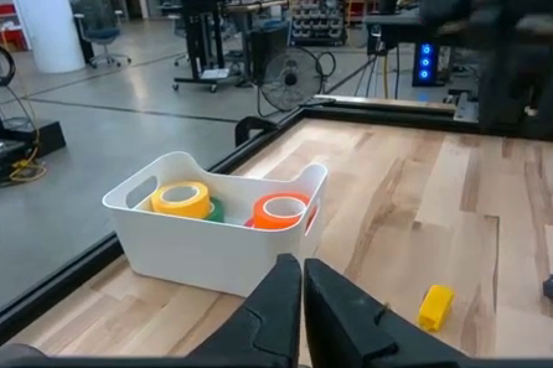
Could the gripper sweep through the whole left half of the photo and hit the yellow roll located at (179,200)?
Yes

A person stands in front of the camera, facing it. Which of their hands, left or right, is farther from the yellow roll?
Left

